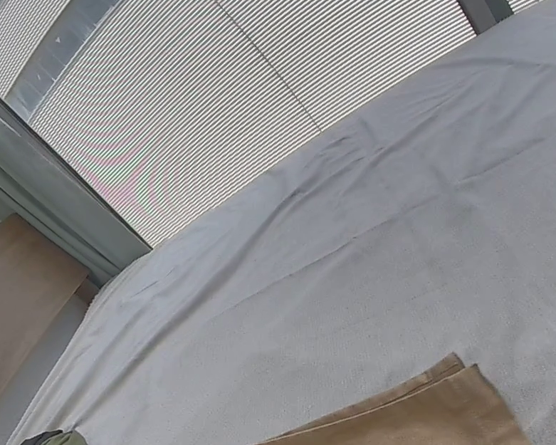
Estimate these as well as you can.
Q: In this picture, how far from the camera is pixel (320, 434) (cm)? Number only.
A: 24.4
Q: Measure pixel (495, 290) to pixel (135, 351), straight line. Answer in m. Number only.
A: 0.587
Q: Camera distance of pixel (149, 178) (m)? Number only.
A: 1.293
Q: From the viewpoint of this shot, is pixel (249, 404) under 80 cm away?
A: Yes.
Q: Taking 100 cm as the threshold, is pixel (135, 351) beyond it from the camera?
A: No.
